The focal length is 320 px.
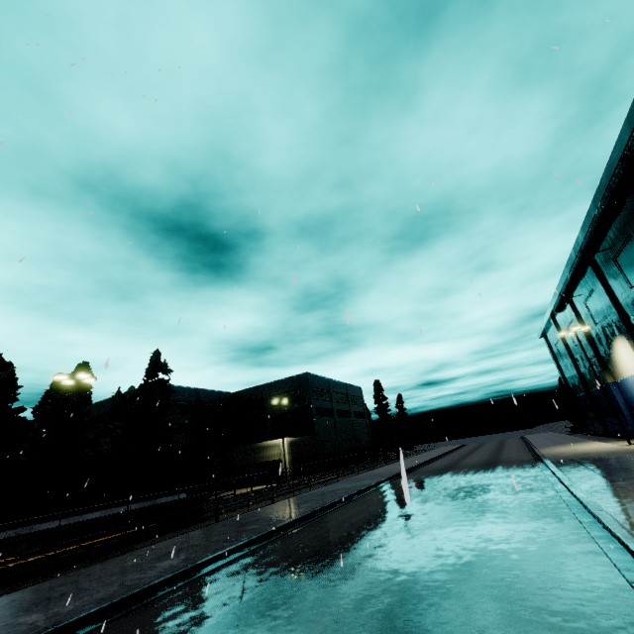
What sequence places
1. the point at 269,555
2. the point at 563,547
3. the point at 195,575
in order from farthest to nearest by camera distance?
the point at 269,555 > the point at 195,575 > the point at 563,547

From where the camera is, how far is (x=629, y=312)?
946 inches

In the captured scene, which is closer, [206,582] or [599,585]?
[599,585]

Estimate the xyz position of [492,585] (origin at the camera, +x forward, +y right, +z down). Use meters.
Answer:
(6.46, 3.58, 5.48)

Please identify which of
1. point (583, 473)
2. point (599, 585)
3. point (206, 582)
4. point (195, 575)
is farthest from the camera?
point (583, 473)

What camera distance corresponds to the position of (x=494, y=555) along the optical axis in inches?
314

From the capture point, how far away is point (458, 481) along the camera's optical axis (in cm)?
2059

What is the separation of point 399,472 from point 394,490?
9835 mm

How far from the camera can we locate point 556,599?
562cm

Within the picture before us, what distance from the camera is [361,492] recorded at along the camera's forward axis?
70.9 ft

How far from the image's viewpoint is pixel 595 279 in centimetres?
2641

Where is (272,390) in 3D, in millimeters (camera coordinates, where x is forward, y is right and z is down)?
(54750, -7614, 12746)

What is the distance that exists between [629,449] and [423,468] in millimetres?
17099

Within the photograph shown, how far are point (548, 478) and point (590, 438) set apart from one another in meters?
30.0

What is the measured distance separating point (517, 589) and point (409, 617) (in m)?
2.25

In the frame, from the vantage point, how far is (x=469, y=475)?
75.5 ft

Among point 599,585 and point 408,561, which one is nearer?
point 599,585

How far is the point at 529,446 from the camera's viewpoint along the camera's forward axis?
39.6 m

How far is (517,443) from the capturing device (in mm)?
49938

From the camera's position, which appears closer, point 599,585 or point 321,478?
point 599,585

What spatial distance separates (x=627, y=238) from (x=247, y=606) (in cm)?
2878

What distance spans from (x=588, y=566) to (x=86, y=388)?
136 feet

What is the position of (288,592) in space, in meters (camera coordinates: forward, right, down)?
(7.64, -0.68, 6.65)
